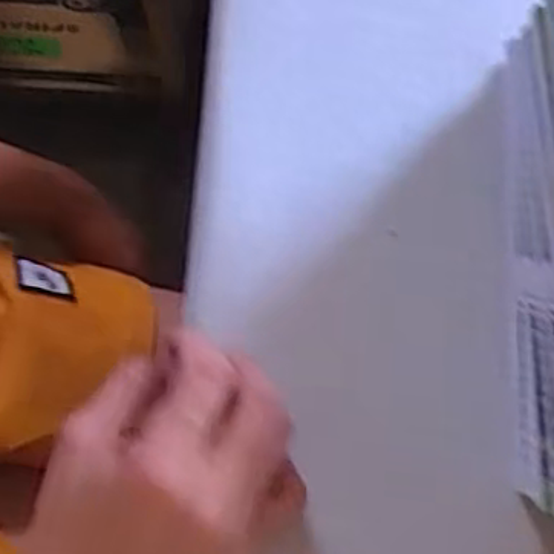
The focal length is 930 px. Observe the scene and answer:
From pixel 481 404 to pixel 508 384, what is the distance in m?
0.014

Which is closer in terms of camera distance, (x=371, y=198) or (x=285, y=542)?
(x=285, y=542)

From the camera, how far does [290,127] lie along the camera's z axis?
16.97 inches

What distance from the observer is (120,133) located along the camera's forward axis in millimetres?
1340

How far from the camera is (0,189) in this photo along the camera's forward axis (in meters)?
0.552

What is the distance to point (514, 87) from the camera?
401 millimetres

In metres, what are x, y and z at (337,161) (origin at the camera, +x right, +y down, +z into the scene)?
(0.028, -0.053, 0.425)

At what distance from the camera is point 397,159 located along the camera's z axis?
42.3cm

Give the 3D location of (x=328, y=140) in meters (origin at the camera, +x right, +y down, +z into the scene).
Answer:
(0.024, -0.063, 0.427)

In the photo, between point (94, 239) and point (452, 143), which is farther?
point (94, 239)

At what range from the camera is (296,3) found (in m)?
0.446

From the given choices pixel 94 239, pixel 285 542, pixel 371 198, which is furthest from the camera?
pixel 94 239

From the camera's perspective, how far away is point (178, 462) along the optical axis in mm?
325

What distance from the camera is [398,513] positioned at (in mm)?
396

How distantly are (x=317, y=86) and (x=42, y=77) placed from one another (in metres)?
0.772

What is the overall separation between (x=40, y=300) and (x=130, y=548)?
231 mm

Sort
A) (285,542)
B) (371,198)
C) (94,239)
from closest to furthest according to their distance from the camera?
(285,542) < (371,198) < (94,239)

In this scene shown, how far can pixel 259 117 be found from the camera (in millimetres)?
434

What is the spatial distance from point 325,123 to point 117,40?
670mm

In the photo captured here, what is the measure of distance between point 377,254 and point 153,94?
0.796 metres

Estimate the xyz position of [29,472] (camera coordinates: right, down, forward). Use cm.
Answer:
(-14.2, 11.1, 54.6)

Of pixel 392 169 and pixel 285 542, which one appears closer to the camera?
pixel 285 542

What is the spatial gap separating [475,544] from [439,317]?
0.305 ft
